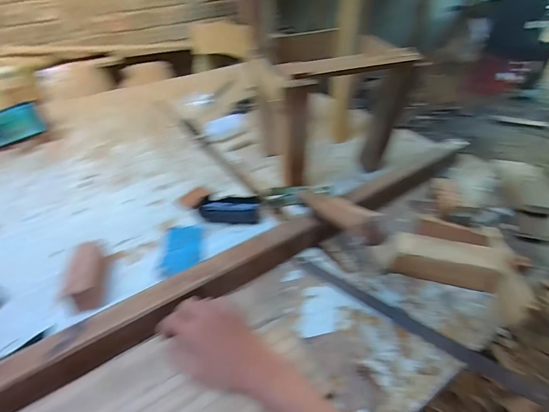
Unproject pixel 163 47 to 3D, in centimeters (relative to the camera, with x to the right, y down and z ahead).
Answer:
(-64.4, -91.8, 182.0)

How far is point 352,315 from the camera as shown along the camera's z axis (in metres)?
0.396

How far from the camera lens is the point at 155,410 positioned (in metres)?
0.307

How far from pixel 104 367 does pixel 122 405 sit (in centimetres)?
5.3

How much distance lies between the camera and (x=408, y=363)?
0.345 m

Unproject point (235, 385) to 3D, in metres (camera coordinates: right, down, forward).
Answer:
(-0.039, 0.182, 0.317)

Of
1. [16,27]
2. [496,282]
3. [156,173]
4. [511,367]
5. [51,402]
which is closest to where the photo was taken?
[51,402]

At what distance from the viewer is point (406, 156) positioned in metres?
0.606

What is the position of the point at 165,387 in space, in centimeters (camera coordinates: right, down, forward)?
(-11.1, 18.5, 31.9)

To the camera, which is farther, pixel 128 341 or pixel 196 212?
pixel 196 212

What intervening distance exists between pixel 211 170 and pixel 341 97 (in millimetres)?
335

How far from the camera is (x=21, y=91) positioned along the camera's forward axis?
1483 millimetres

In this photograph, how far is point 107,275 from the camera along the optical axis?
44.5 centimetres

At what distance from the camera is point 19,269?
0.468 m

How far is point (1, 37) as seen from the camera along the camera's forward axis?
1.644 m

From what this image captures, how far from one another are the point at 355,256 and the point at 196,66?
181.1 centimetres

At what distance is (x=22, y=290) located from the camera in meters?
0.443

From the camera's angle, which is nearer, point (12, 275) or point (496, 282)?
point (496, 282)

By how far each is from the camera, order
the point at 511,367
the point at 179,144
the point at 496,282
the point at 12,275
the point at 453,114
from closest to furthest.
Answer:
1. the point at 496,282
2. the point at 12,275
3. the point at 179,144
4. the point at 511,367
5. the point at 453,114

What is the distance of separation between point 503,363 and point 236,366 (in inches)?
43.46

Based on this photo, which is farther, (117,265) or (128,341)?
(117,265)

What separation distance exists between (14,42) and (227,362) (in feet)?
7.035

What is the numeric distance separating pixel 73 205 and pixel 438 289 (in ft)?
2.074
